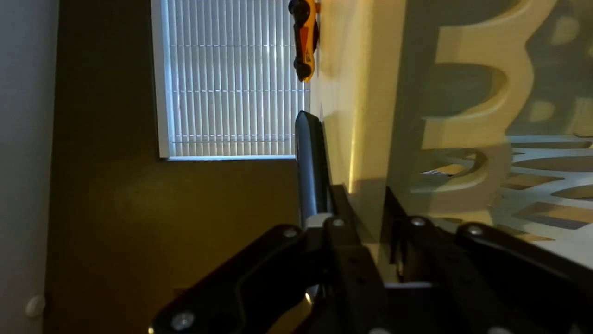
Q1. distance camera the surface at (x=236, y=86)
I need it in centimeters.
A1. About 213.6 cm from the camera.

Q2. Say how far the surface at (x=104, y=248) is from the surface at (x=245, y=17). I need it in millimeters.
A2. Roughly 1694 mm in a straight line.

